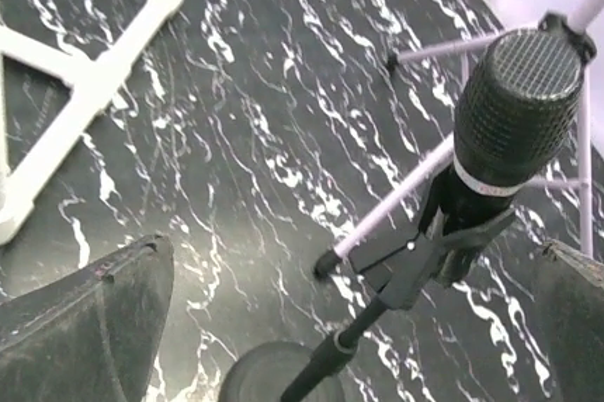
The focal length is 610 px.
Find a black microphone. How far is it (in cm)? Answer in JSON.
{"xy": [521, 93], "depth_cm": 20.9}
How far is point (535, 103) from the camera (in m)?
0.21
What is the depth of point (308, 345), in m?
0.56
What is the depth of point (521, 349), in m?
0.66
